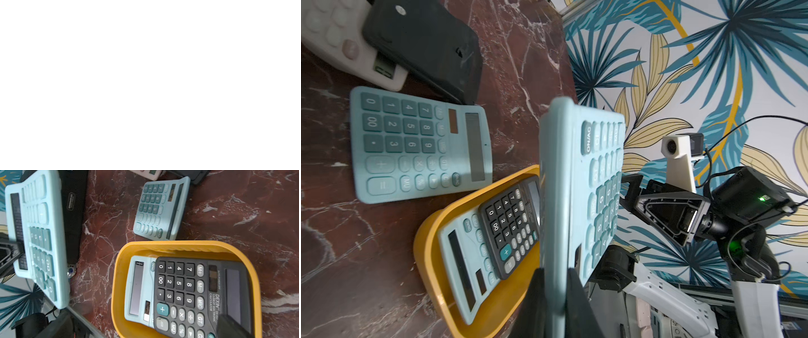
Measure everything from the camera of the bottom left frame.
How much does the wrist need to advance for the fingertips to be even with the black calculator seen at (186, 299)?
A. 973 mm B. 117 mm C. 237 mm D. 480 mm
B. 117 mm
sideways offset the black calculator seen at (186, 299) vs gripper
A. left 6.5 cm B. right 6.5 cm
B. right 6.5 cm
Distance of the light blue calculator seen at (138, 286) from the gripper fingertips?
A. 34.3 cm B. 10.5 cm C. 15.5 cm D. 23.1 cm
D. 23.1 cm
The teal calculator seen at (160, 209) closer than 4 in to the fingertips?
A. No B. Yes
A. No
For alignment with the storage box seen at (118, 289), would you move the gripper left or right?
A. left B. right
A. left
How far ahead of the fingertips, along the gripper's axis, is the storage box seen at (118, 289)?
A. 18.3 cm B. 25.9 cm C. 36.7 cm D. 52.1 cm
A. 18.3 cm
